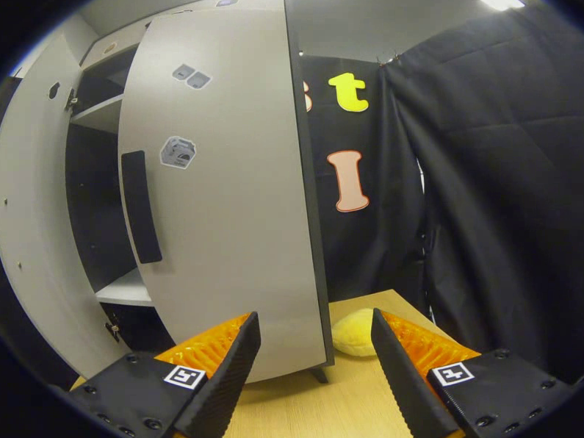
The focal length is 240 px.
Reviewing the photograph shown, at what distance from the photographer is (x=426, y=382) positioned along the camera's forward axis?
0.189 feet

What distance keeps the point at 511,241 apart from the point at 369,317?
0.57 metres

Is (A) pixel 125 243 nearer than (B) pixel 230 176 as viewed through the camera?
No

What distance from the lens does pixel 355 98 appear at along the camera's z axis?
1039 millimetres

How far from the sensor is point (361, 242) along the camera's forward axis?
1061 millimetres

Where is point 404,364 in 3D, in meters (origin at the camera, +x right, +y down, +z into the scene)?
(0.046, 0.072, 0.074)

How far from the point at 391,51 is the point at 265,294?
5.175ft

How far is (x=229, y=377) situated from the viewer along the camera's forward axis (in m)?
0.08

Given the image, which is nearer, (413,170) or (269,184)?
(269,184)

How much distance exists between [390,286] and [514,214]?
2.386ft

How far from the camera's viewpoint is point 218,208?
0.887ft

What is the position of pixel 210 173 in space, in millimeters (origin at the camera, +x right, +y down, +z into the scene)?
(-97, -61, 262)

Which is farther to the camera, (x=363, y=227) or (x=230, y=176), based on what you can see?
(x=363, y=227)

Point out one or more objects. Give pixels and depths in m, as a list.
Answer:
- white shelf (125, 290): 0.379 m

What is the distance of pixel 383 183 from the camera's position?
3.558ft

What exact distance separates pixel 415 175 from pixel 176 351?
115.6 centimetres

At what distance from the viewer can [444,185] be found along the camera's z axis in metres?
0.82

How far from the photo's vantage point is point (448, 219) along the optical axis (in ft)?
2.73
